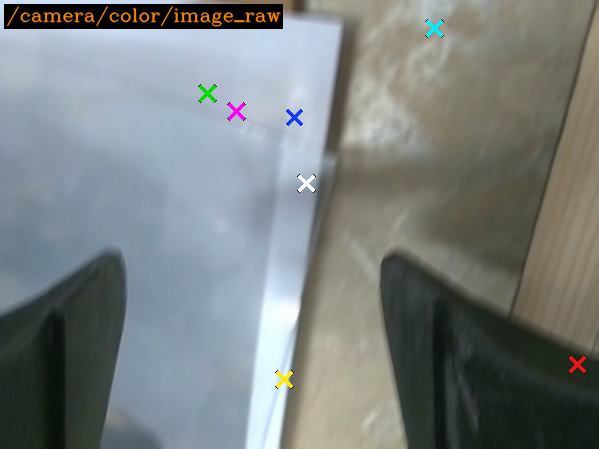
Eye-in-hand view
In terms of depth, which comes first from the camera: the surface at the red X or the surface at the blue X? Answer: The surface at the red X
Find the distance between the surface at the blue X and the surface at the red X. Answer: ~3.9 in
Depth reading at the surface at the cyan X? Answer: ~5.8 in
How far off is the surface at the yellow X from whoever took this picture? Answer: ~7.5 in
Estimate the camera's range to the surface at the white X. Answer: ~6.5 in
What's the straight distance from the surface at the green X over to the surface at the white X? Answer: ~1.6 in
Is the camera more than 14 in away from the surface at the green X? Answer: No
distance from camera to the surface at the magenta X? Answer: ~6.7 in
